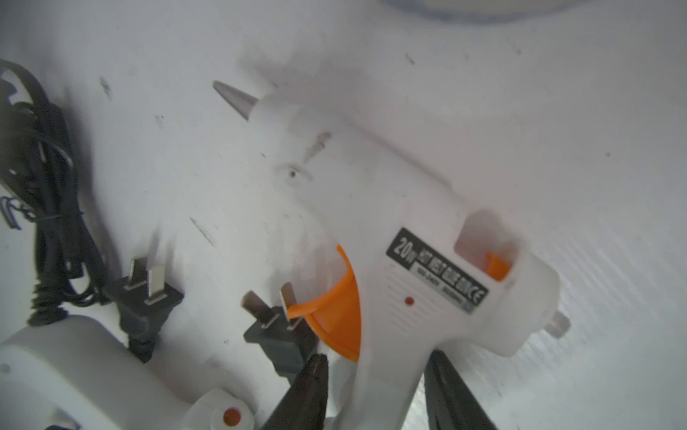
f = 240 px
### Are the gripper fingertips closer than 0.6 inches to the black plug seen at (x=276, y=335)? (Y/N)
N

### sideways move needed to align with the white gun seen at (x=390, y=230)? Measure in inches. Digits only. Use signs: + is right.
0.3

